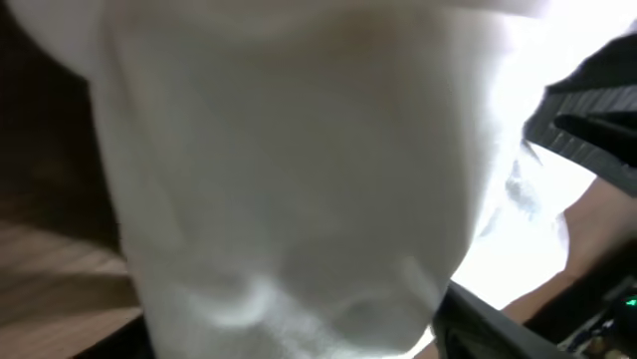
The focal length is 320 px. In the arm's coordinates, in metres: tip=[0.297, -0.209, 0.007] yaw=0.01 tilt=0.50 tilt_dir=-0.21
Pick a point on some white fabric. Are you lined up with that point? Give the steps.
White fabric: pixel (309, 120)
Going straight down, the gripper lands at: (317, 294)
Gap right in the image ≈ -0.003 m
Gap up in the image ≈ 0.055 m
Image right, in the arm's axes = (cos(yaw), sin(yaw)) = (cos(0.01), sin(0.01)) = (1.000, 0.010)
Image up, in the arm's axes = (-sin(yaw), cos(yaw)) = (-0.010, 1.000)
Move = gap right · image right + gap up · image up = -0.003 · (1.000, 0.010) + 0.055 · (-0.010, 1.000) = (-0.004, 0.055) m
Goal = tip + move = (0.297, -0.209) + (-0.004, 0.055) = (0.293, -0.154) m
Length of the move = √((-0.004)² + 0.055²) = 0.055 m
Lined up (within 0.02 m)? 0.055 ≥ 0.02, so no
